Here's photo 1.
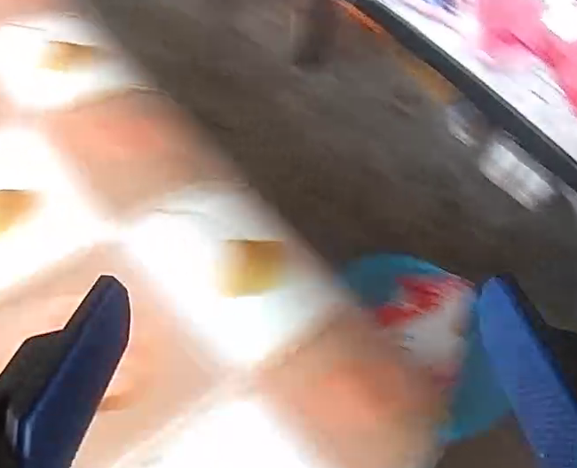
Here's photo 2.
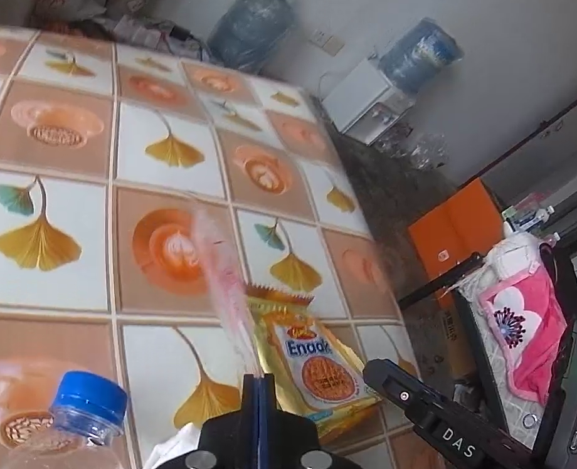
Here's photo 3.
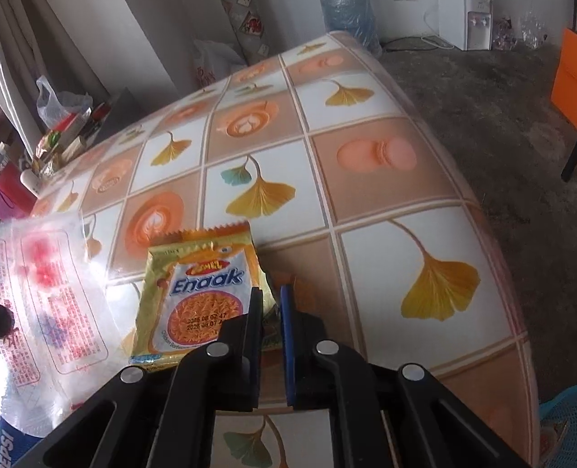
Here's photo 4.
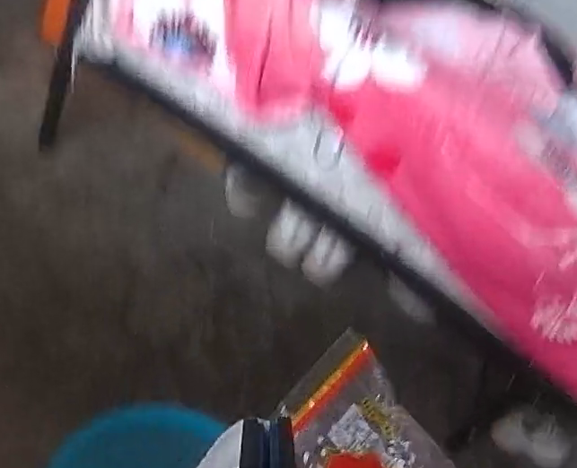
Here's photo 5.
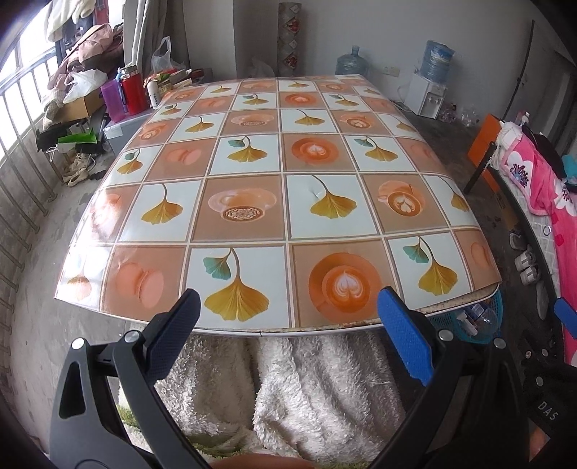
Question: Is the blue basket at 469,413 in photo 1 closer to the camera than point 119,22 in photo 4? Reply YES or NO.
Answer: YES

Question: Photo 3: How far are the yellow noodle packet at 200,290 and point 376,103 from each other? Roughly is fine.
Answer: approximately 0.23 metres

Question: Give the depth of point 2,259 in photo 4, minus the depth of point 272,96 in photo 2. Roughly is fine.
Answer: 0.30 metres

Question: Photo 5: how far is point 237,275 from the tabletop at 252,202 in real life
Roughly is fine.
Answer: approximately 0.09 metres

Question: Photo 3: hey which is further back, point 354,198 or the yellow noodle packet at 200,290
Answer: point 354,198

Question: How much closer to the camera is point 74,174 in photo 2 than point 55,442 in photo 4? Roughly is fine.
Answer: 0.43 metres

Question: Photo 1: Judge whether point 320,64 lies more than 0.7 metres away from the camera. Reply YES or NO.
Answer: YES

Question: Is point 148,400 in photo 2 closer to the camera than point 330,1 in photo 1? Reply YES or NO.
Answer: YES

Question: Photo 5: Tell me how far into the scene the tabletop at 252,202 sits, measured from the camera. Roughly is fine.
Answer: approximately 0.24 metres

